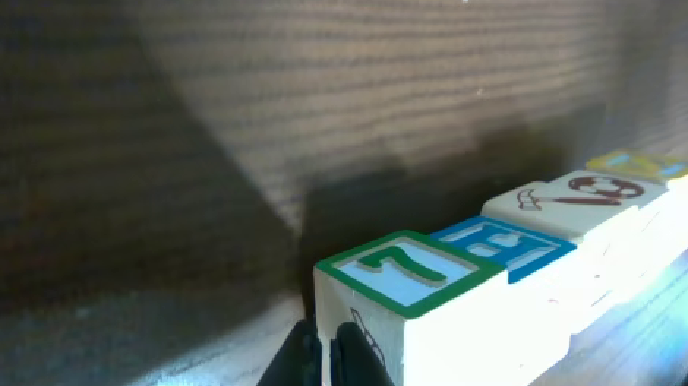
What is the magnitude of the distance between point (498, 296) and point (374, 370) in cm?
4.1

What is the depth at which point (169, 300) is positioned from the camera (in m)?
0.089

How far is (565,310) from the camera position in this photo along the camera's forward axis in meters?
0.121

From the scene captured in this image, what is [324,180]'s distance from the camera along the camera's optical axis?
0.108 m

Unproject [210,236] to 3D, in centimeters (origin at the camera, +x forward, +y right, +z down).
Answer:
(9.1, -2.6, 0.8)

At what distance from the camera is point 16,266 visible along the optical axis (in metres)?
0.071

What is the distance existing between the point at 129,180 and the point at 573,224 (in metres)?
0.105

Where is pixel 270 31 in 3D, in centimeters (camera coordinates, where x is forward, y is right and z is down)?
(9.1, -1.4, -3.1)

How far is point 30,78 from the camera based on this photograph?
0.218 feet

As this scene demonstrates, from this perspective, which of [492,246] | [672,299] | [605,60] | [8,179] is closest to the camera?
[8,179]

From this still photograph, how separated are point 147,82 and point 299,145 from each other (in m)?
0.034

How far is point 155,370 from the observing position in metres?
0.090

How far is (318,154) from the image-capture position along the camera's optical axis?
0.105m

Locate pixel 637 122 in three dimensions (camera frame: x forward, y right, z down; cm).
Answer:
(23.0, 14.0, -3.4)

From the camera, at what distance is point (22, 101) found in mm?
66

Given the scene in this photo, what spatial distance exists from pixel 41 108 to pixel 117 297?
0.034 m

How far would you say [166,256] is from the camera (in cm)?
8.6

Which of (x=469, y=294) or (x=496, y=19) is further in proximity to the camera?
(x=496, y=19)

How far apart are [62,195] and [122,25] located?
28mm

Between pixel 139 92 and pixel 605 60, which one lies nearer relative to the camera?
pixel 139 92

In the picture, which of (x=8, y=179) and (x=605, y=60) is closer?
(x=8, y=179)

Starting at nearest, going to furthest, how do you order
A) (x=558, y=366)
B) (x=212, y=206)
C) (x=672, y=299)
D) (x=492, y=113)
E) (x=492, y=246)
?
(x=212, y=206) < (x=492, y=246) < (x=492, y=113) < (x=558, y=366) < (x=672, y=299)

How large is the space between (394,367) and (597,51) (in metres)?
0.158
